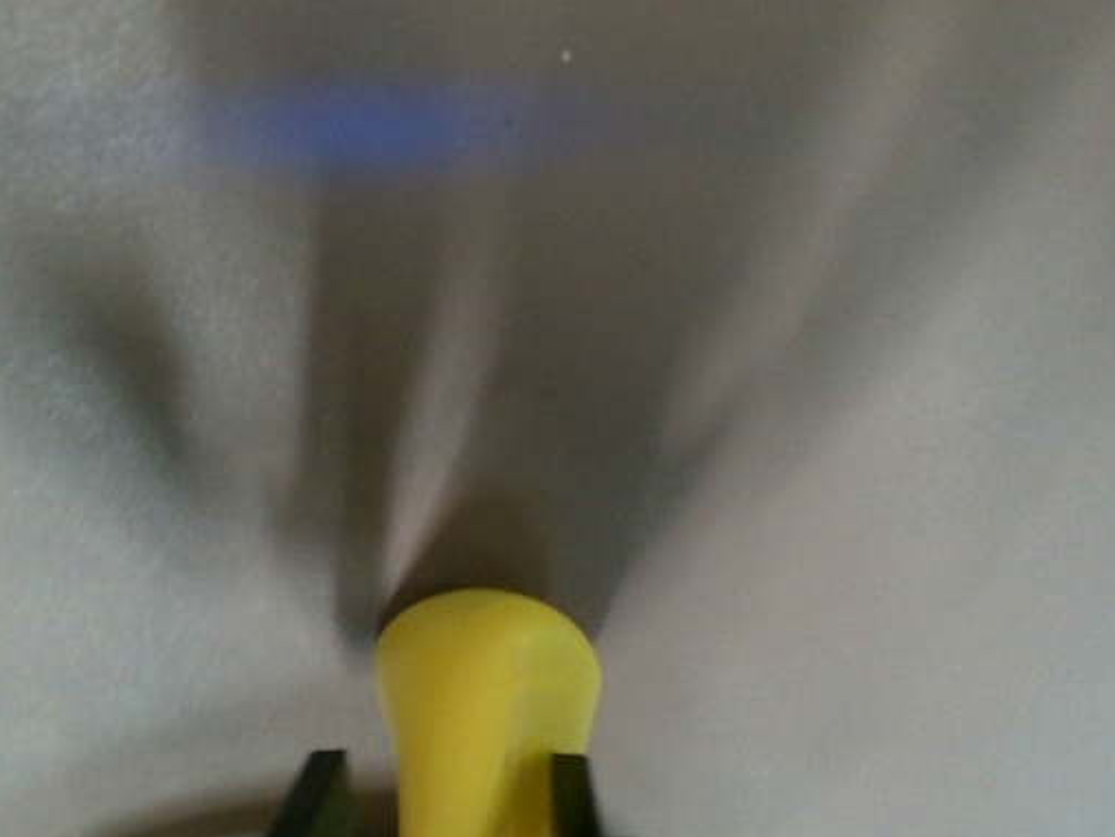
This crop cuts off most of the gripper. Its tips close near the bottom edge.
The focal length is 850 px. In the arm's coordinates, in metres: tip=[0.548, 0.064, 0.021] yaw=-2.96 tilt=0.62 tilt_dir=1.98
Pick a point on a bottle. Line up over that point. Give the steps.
Bottle: pixel (472, 820)
Spot straight below the gripper: (437, 682)
Gap right in the image ≈ 0.002 m
Gap up in the image ≈ 0.017 m (measured in the arm's xy plane; from this camera angle, the point appears below the landing spot)
Image right, in the arm's axes = (cos(yaw), sin(yaw)) = (cos(-2.96), sin(-2.96)) = (-0.984, -0.181)
Image up, in the arm's axes = (-sin(yaw), cos(yaw)) = (0.181, -0.984)
Move = gap right × image right + gap up × image up = 0.002 × (-0.984, -0.181) + 0.017 × (0.181, -0.984) = (0.001, -0.017) m
Goal = tip + move = (0.548, 0.064) + (0.001, -0.017) = (0.549, 0.047) m
Distance to move = √(0.001² + (-0.017)²) = 0.017 m
Lined up already (within 0.02 m)? 0.017 < 0.02, so yes
